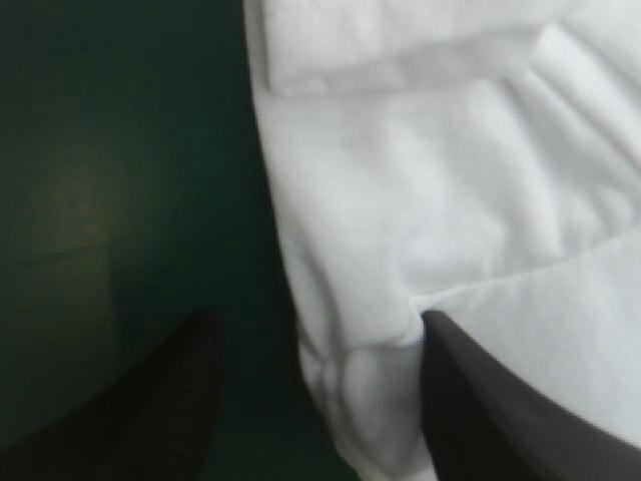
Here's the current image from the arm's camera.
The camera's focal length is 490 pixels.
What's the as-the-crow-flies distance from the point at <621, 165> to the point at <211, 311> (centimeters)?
10.0 centimeters.
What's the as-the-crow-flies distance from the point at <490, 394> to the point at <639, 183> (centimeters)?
6.7 centimeters.
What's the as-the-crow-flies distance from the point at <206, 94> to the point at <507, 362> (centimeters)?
9.4 centimeters.
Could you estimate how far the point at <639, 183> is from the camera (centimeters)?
11.4 centimeters.
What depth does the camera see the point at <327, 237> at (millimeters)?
100 millimeters.
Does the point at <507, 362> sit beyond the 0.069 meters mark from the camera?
Yep.
